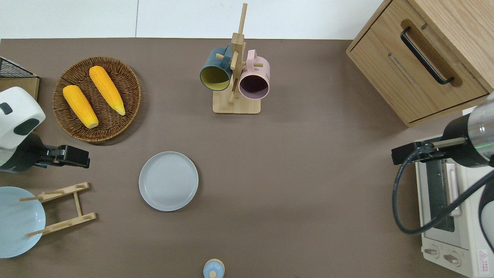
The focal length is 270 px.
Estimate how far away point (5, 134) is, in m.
0.363
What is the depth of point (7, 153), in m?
0.381
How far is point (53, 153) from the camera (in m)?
0.461
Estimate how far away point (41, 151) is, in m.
0.444
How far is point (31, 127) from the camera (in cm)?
39.0
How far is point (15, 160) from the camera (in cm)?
40.6
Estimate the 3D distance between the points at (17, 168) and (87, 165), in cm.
12.6
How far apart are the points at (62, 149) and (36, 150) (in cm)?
3.6
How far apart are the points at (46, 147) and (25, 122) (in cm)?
9.3
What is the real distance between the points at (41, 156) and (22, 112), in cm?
9.9
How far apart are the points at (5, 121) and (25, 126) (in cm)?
2.2
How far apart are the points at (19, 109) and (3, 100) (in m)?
0.027
